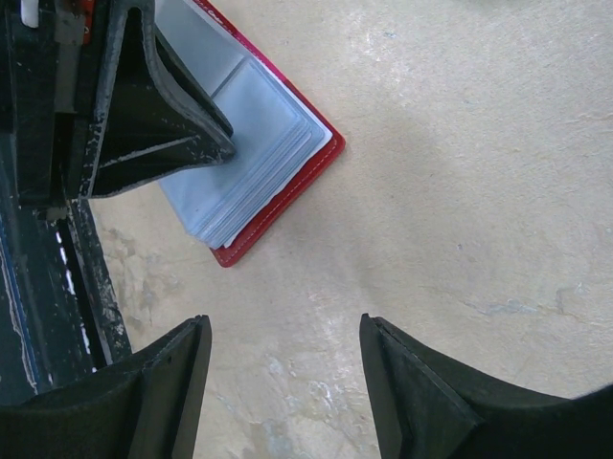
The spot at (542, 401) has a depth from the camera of 6.3cm.
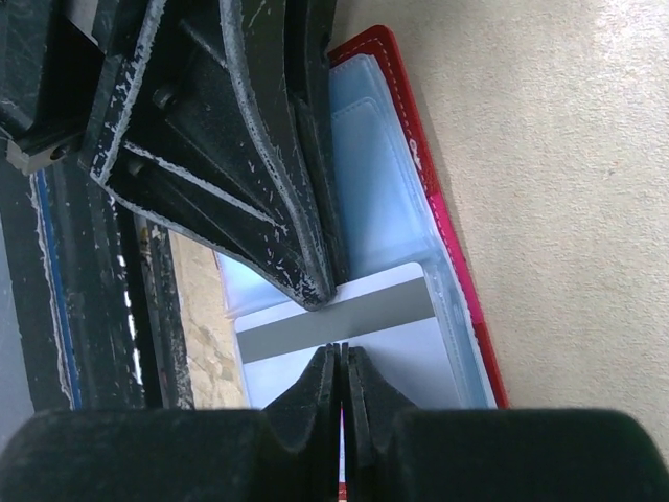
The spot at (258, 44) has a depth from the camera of 9.9cm.
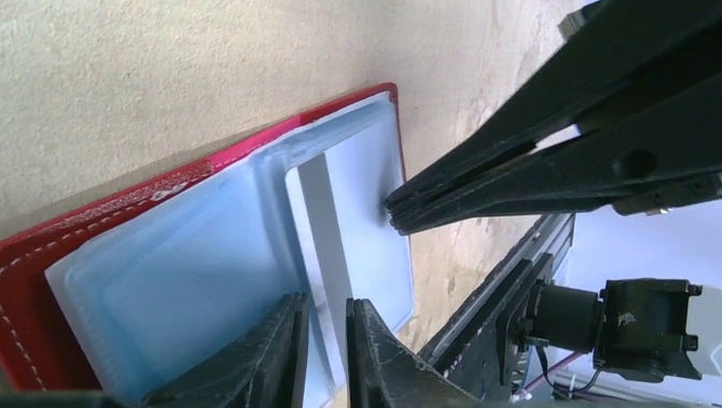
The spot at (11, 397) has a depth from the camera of 3.2cm.
